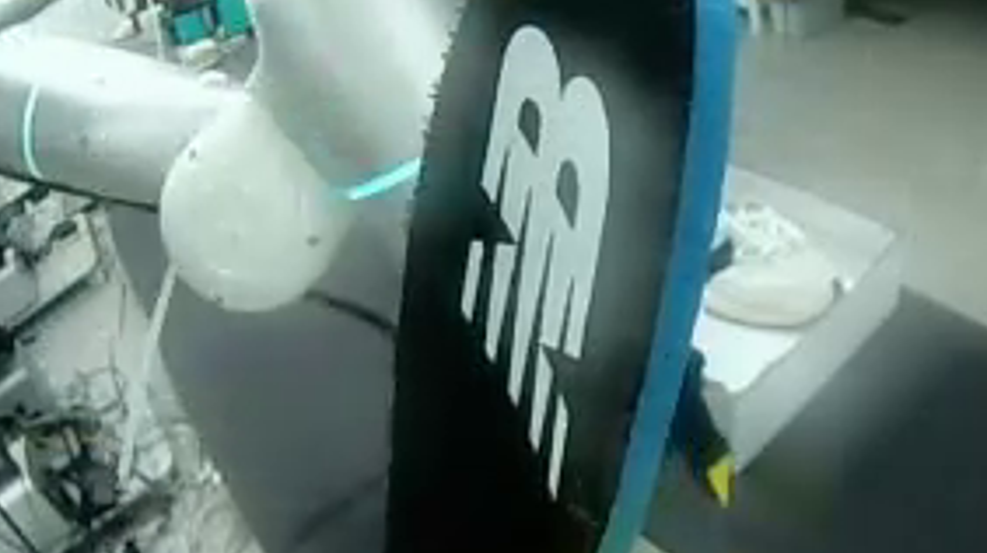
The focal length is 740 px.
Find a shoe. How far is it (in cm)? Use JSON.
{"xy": [775, 288], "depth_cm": 75.5}
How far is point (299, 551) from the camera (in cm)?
66.6
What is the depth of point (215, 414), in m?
0.835
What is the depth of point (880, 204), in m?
2.298
